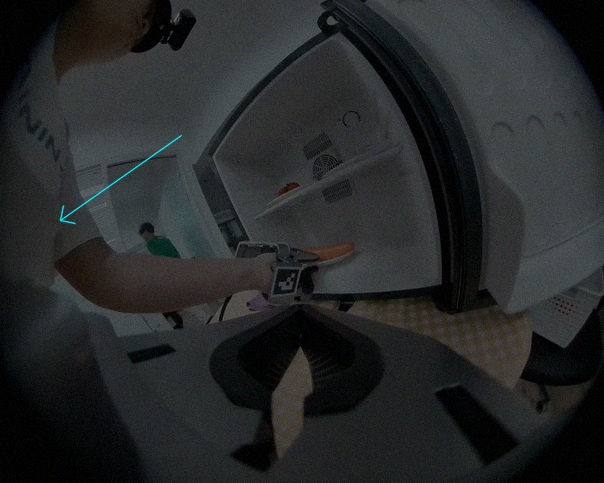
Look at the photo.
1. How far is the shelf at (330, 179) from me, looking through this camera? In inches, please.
I'd estimate 8.9 inches.
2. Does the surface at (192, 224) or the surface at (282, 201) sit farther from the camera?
The farther one is the surface at (192, 224).
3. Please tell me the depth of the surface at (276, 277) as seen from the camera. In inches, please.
Around 8.3 inches.
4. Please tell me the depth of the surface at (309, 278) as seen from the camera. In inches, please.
11.6 inches from the camera.
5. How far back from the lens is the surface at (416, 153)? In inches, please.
Around 4.8 inches.
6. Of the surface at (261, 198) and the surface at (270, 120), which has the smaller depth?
The surface at (270, 120) is closer to the camera.
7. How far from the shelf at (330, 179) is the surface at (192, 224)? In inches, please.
Looks like 68.7 inches.
